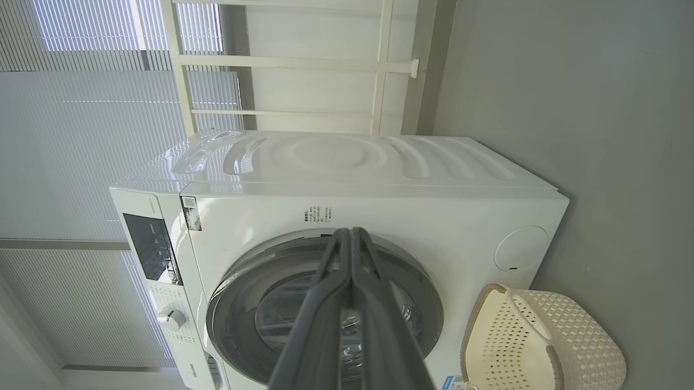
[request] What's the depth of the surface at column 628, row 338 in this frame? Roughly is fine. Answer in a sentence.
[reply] From the lens, the surface at column 628, row 338 is about 38 centimetres away.
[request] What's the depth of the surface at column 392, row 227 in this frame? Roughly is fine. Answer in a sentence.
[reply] From the lens, the surface at column 392, row 227 is about 47 centimetres away.
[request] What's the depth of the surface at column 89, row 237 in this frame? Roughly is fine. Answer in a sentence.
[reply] From the lens, the surface at column 89, row 237 is about 153 centimetres away.
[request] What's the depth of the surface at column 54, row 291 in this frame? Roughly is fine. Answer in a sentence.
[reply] From the lens, the surface at column 54, row 291 is about 171 centimetres away.
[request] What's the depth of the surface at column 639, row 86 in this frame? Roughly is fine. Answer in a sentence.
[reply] From the lens, the surface at column 639, row 86 is about 36 centimetres away.
